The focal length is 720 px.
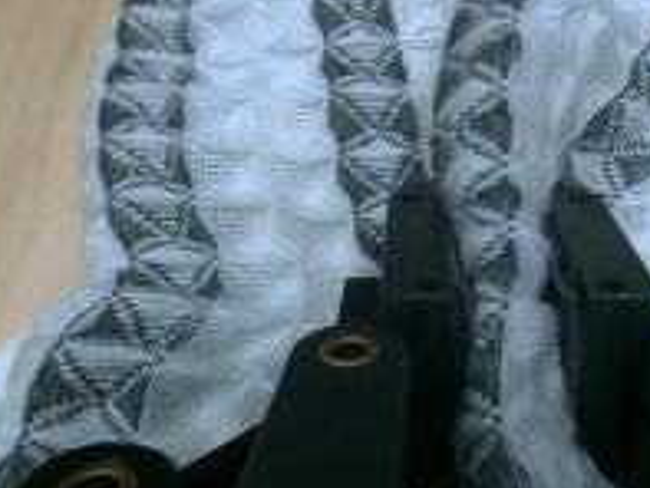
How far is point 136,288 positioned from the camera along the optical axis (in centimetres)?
11.1

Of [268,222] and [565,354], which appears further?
[268,222]

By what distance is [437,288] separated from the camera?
8.3cm

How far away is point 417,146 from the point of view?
0.12 m

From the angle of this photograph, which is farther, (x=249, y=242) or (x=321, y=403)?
(x=249, y=242)

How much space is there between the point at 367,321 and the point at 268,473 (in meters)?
0.03

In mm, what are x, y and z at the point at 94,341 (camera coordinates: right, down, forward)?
(-31, 14, 105)

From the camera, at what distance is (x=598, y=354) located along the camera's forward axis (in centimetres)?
7.9

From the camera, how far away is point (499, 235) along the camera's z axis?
0.09 metres

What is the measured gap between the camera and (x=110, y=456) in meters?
0.07

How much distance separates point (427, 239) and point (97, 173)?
62 millimetres

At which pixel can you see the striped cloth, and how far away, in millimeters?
(288,176), 120 millimeters

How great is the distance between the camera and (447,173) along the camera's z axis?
10.1 centimetres

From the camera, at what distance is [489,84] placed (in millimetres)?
101

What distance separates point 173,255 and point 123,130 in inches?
1.10

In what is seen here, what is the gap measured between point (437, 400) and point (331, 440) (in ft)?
0.08

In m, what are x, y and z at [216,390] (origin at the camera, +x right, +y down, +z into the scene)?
(-0.015, 0.020, 0.103)
